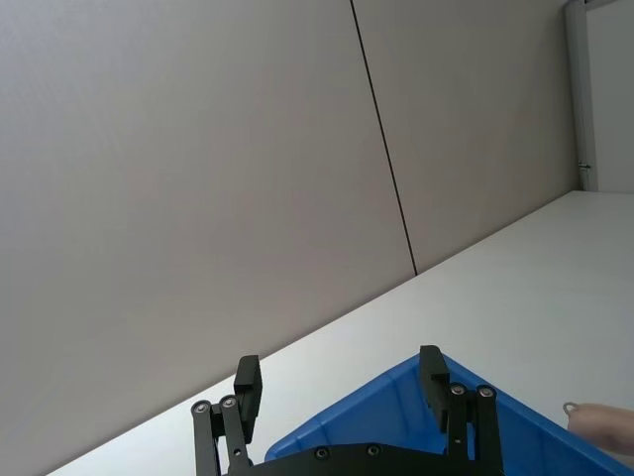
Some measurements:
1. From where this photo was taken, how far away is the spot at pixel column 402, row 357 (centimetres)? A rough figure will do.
around 47 centimetres
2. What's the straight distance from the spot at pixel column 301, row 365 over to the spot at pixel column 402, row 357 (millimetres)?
around 131 millimetres
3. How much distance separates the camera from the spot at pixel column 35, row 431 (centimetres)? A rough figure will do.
around 42 centimetres
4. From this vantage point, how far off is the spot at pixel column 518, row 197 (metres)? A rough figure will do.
around 0.74 metres
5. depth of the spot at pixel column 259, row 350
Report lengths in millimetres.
around 537 millimetres
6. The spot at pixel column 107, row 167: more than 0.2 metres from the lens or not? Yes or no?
yes
